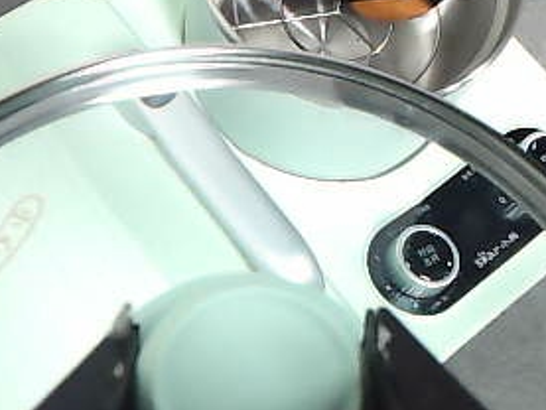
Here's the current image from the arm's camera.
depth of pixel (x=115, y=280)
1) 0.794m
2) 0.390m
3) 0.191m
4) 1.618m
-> 2) 0.390m
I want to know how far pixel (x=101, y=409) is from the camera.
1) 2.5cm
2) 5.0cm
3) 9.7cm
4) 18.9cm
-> 3) 9.7cm
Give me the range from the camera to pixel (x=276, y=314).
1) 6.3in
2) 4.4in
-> 2) 4.4in
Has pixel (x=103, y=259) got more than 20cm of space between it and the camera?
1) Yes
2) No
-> 1) Yes
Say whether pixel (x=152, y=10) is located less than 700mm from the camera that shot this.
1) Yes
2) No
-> 1) Yes
